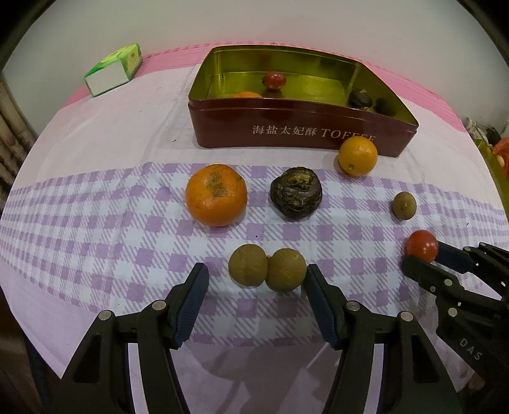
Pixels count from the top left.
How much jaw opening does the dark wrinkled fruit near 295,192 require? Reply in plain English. Just about 3.7 centimeters.
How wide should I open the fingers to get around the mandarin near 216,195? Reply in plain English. It measures about 4.0 centimeters.
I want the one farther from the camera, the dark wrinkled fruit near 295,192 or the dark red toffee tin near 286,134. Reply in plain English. I think the dark red toffee tin.
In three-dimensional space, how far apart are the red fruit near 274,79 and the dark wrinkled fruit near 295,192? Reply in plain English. approx 16.9 centimeters
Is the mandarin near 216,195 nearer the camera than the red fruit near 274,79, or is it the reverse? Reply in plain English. The mandarin is the nearer one.
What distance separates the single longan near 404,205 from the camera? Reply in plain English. The camera is 13.1 centimeters from the single longan near 404,205.
